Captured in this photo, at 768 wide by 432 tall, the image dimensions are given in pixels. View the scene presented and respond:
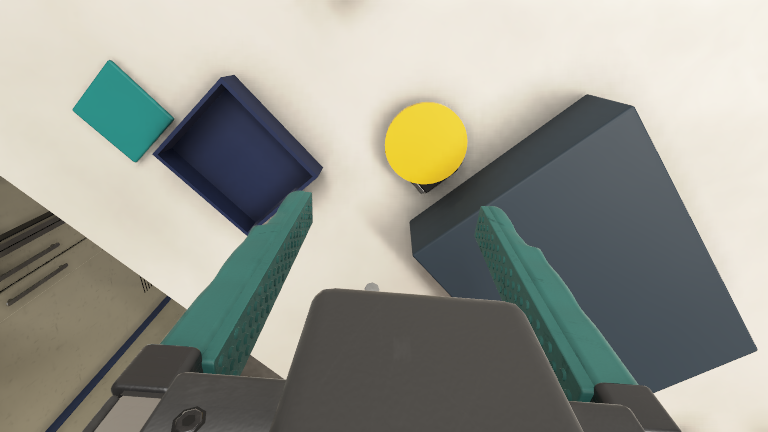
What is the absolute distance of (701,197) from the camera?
1.009 ft

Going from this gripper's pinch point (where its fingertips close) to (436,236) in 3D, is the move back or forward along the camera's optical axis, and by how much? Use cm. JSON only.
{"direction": "forward", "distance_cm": 9.8}

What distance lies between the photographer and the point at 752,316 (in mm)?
368

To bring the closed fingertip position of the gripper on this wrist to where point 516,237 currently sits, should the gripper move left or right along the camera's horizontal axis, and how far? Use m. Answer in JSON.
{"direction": "right", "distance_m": 0.048}

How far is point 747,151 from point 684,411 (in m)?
0.352

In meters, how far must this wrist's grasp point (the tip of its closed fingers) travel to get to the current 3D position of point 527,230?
0.138

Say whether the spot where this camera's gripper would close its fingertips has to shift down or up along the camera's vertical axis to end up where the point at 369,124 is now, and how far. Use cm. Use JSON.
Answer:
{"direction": "up", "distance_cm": 7.5}

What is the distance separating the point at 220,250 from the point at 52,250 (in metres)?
0.703

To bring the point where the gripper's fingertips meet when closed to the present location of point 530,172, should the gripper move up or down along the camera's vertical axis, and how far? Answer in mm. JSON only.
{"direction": "up", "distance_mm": 30}

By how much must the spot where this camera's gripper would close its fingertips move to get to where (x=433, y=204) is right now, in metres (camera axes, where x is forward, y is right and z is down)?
(0.145, 0.040, -0.010)

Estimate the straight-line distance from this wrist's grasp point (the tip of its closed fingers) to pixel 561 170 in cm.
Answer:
14.0

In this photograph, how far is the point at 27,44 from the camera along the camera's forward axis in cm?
26.4

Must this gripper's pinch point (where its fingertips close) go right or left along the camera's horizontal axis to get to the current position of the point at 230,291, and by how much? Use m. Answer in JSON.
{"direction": "left", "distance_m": 0.048}

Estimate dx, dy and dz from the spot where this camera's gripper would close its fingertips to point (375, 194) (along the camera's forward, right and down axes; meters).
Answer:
(0.145, -0.013, -0.019)

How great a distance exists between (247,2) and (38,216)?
0.797 meters

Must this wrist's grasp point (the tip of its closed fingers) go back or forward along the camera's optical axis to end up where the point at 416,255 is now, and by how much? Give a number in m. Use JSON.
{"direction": "forward", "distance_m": 0.103}

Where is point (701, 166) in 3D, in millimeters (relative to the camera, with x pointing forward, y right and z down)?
(295, 274, -43)

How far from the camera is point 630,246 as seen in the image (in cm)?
26.3

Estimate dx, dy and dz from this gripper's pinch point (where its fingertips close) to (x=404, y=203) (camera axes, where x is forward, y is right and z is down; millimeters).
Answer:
(149, 14, -11)

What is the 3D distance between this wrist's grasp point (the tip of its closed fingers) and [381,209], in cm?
15.2
